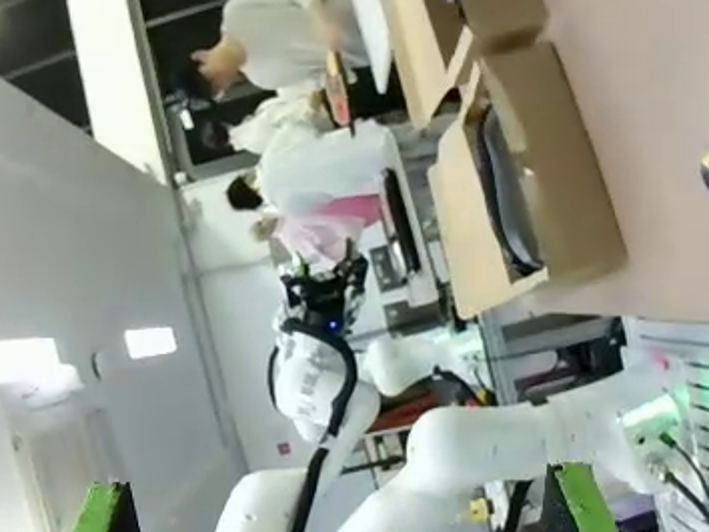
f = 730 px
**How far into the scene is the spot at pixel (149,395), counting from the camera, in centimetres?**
Roughly 456 centimetres.

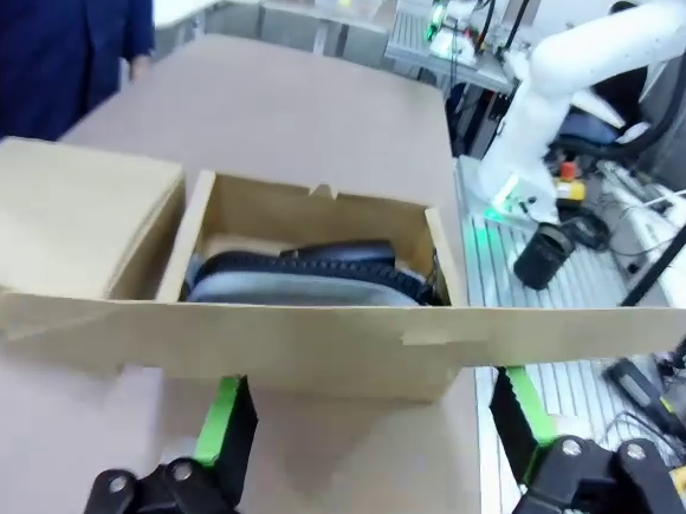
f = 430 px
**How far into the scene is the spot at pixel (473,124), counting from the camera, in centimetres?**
Roughly 213 centimetres.

